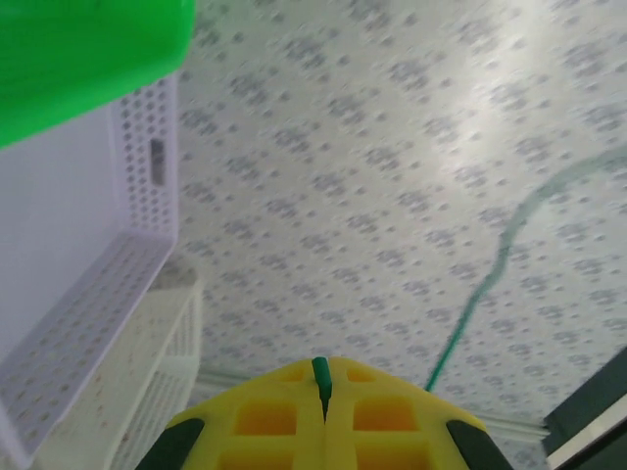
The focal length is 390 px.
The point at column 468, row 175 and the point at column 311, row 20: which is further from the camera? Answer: It would be the point at column 468, row 175.
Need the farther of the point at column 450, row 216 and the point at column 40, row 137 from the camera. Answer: The point at column 450, row 216 is farther.
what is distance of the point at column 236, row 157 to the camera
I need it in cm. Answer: About 55.4 cm.
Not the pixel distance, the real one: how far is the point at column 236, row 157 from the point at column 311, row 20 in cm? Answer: Estimated: 20.8 cm.
